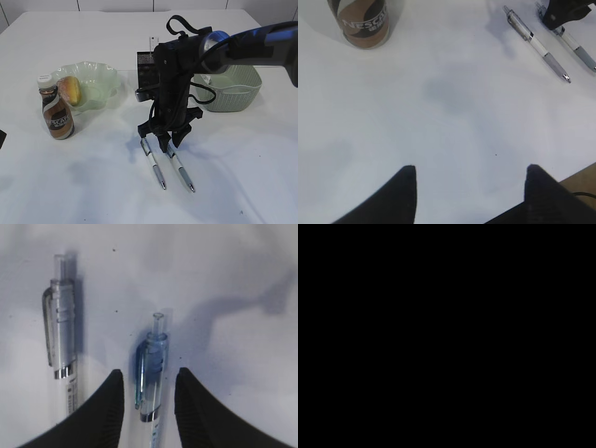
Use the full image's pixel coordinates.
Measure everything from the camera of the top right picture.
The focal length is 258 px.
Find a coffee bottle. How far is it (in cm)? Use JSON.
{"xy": [363, 21], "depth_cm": 27.2}
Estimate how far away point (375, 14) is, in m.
0.27
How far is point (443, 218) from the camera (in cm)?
31.4
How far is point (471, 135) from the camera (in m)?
0.34
